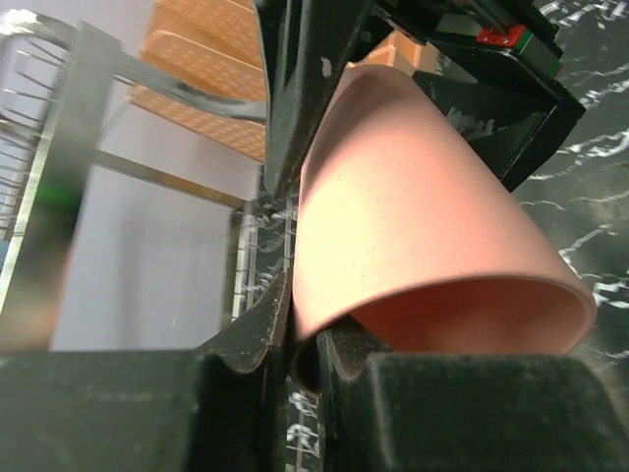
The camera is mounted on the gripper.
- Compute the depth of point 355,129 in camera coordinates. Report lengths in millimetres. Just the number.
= 138
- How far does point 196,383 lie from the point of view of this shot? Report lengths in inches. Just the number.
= 1.3
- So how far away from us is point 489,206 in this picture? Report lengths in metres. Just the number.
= 0.102
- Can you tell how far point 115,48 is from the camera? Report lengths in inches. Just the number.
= 11.5
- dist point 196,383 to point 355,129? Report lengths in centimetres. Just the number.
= 12.0
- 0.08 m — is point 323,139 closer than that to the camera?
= no
